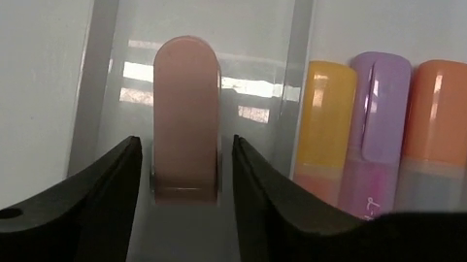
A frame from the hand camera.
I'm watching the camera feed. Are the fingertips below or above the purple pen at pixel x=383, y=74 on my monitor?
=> below
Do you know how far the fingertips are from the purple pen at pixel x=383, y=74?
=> 84mm
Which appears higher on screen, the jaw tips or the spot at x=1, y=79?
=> the spot at x=1, y=79
